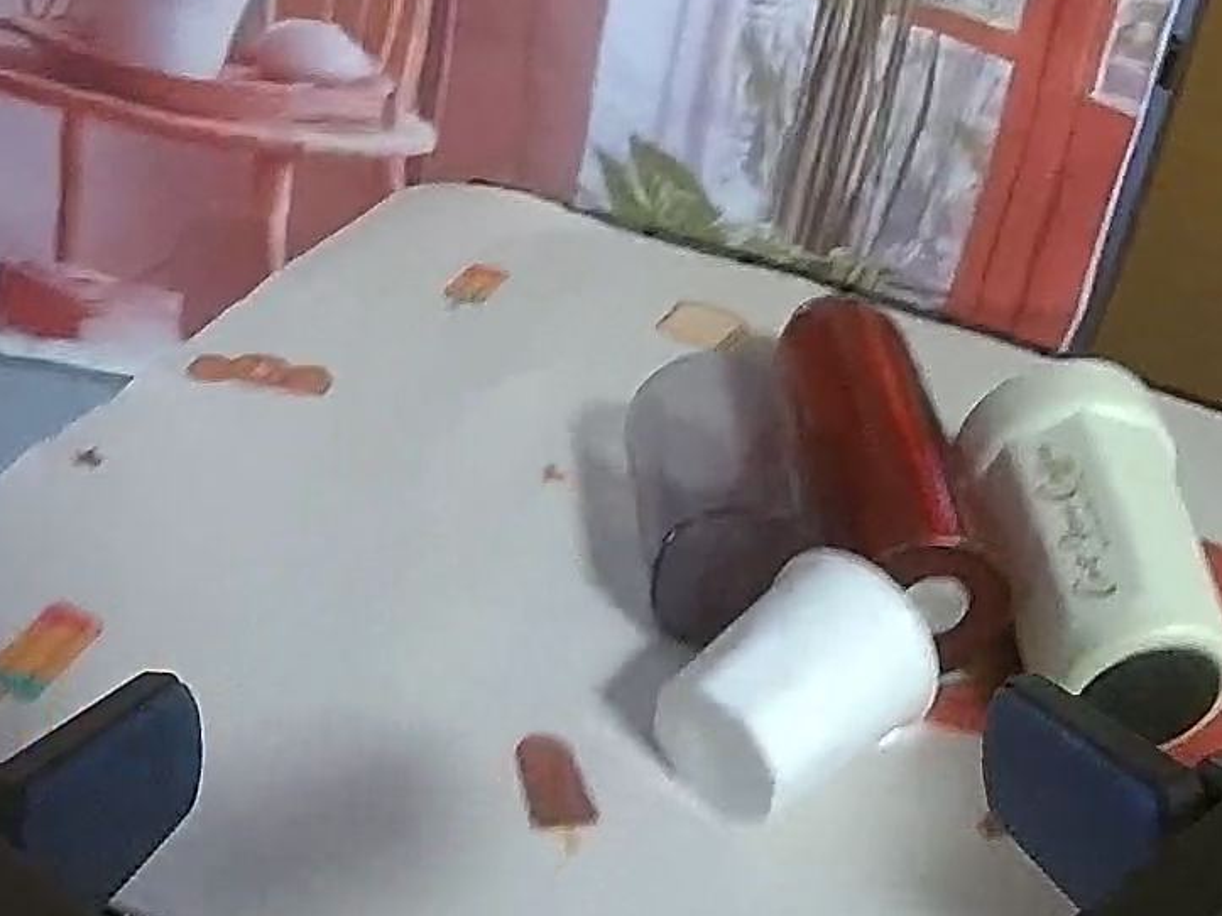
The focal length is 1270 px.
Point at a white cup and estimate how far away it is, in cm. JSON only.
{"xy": [829, 658], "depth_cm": 35.4}
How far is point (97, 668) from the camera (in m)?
0.366
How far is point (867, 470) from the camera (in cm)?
44.9
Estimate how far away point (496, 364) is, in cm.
56.8
